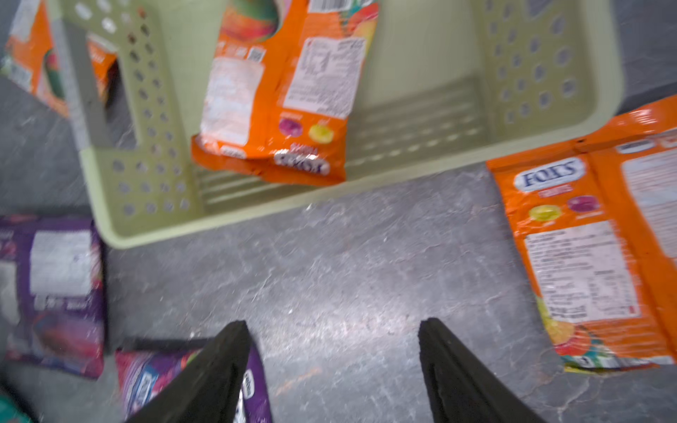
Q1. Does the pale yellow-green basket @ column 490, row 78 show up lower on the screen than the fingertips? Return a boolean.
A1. false

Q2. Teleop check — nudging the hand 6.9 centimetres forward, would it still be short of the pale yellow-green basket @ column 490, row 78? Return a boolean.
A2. true

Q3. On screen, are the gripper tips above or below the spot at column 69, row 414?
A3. above

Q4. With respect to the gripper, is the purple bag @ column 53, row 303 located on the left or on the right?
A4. left

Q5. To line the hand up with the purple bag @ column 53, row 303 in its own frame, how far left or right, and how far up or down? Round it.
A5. left by 0.29 metres, then down by 0.10 metres

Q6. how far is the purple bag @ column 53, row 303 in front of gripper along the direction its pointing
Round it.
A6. 0.11 metres

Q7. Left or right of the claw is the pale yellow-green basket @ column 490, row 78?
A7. right

